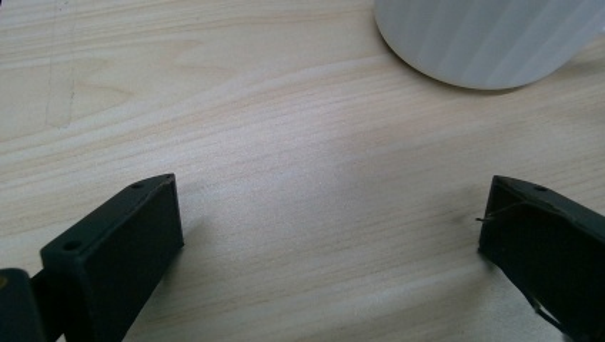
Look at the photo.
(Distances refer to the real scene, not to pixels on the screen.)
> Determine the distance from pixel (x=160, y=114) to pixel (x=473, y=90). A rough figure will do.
approximately 0.12 metres
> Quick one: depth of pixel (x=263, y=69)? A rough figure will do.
approximately 0.13 metres
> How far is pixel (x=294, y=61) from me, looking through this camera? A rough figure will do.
approximately 0.13 metres
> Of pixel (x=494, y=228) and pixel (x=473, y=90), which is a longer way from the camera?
pixel (x=473, y=90)
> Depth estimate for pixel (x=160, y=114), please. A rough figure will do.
approximately 0.12 metres
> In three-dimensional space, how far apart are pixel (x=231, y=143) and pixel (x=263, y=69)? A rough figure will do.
approximately 0.04 metres
